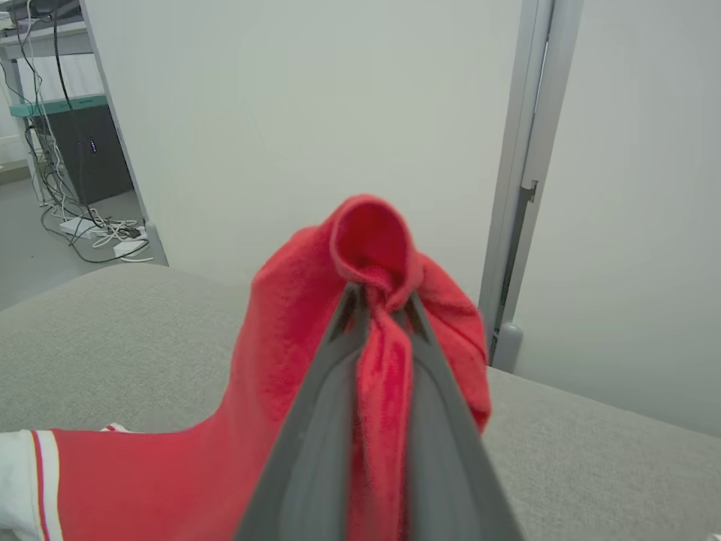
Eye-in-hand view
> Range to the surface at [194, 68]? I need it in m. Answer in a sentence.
In camera coordinates, the surface at [194, 68] has a depth of 0.747 m.
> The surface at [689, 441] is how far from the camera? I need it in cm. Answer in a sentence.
The distance between the lens and the surface at [689, 441] is 33.0 cm.
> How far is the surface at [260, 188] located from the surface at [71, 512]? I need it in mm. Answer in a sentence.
The surface at [260, 188] and the surface at [71, 512] are 644 mm apart.
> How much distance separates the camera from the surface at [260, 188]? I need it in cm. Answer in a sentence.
The surface at [260, 188] lies at roughly 80.1 cm from the camera.
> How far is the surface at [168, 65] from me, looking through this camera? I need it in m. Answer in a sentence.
The range from the camera to the surface at [168, 65] is 0.764 m.
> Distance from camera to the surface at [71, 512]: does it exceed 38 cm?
no
